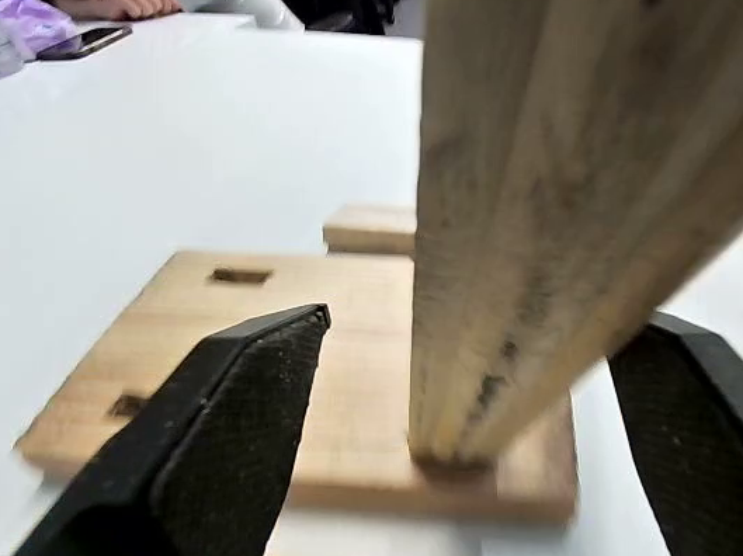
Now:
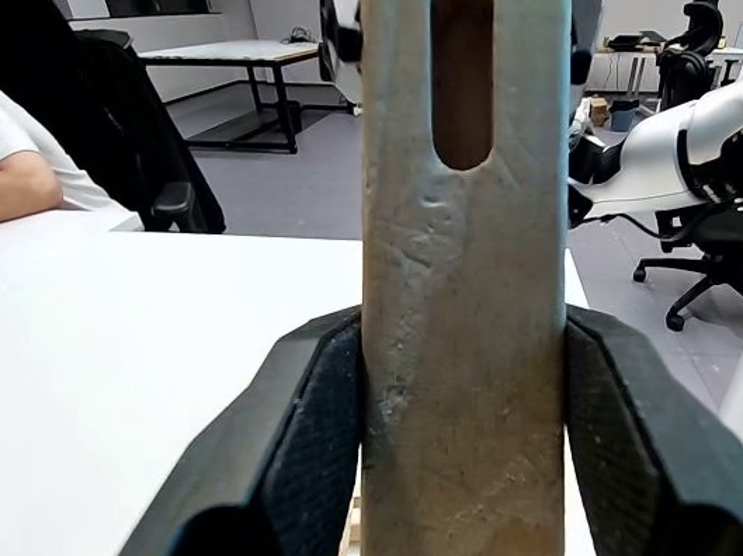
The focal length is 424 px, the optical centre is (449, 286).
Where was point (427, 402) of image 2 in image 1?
moved
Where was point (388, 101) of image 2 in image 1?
moved
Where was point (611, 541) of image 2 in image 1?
on the gripper
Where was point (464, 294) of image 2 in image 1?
moved
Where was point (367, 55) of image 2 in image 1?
moved
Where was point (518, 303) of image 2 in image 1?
moved
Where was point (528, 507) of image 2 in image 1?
moved
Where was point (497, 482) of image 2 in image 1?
moved
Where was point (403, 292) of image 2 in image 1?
moved
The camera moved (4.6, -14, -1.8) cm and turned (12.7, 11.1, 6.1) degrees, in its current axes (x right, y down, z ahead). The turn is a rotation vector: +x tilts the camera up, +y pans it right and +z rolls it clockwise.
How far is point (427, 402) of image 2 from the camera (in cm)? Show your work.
In image 1: it moved, so can't triangulate
Estimated depth ≈ 8.1 cm
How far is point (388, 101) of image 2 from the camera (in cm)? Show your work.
In image 1: it moved, so can't triangulate
Estimated depth ≈ 7.9 cm
